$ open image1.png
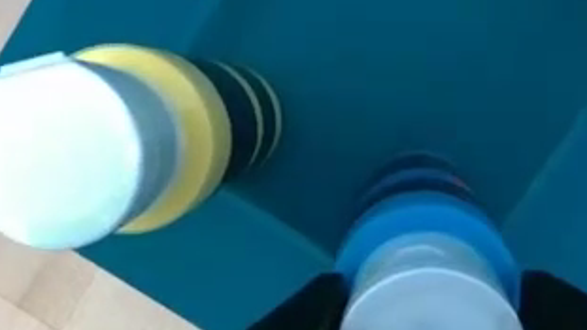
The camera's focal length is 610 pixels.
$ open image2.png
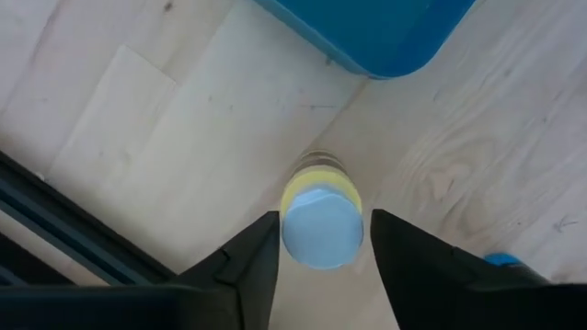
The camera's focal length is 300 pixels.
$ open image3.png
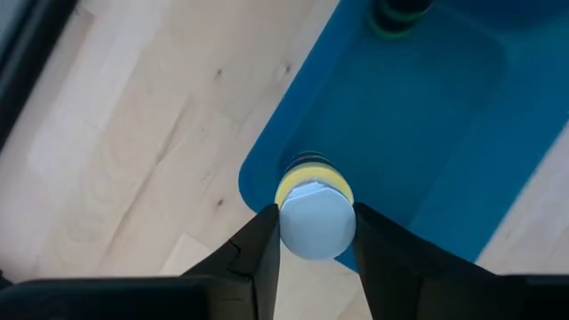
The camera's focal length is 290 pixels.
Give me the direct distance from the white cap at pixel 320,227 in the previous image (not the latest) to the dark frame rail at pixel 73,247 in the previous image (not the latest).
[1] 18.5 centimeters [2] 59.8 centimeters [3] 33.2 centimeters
[1]
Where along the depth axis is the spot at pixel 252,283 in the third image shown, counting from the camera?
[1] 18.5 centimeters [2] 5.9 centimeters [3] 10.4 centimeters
[2]
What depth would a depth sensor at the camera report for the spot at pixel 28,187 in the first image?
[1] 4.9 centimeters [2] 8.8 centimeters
[2]
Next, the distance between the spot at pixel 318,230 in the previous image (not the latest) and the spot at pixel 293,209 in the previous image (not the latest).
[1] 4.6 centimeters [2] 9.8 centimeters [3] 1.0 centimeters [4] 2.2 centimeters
[3]
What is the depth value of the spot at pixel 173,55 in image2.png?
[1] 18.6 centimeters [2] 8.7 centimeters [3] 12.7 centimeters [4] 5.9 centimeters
[1]
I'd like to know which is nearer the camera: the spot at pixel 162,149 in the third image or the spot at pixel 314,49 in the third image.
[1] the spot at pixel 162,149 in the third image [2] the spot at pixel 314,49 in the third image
[2]
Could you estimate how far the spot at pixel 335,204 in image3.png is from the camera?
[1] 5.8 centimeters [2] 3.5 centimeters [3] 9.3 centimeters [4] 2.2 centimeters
[3]
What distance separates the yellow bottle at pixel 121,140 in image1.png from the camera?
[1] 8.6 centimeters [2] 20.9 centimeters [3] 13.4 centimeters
[1]
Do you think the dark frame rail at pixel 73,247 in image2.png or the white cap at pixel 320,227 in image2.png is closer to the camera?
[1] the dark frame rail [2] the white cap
[2]
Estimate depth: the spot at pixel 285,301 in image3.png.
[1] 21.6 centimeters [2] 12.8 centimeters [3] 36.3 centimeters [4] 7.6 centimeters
[1]
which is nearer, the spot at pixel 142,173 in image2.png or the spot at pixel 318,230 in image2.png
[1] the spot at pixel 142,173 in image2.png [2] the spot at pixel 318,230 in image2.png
[2]
